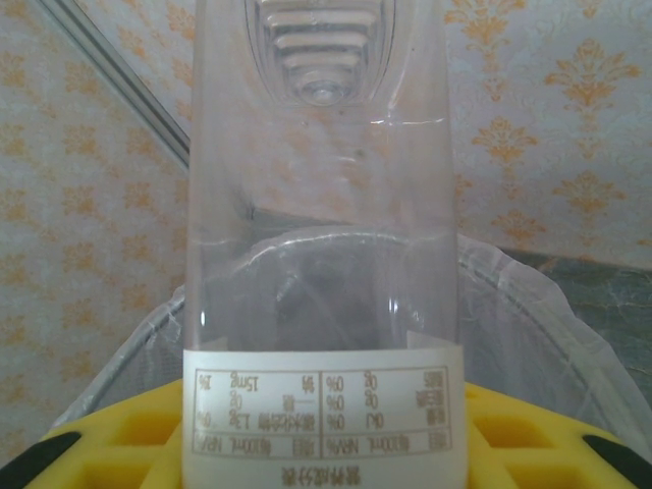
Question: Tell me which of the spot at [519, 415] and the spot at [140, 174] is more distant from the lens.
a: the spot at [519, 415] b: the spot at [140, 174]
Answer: b

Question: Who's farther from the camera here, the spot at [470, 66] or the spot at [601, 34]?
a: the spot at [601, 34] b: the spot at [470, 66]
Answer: b

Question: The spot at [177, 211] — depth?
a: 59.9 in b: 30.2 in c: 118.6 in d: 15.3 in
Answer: b

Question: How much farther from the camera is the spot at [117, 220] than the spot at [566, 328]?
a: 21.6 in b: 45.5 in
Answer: a

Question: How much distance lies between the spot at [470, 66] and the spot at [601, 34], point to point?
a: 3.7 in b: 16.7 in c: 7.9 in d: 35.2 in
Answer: a

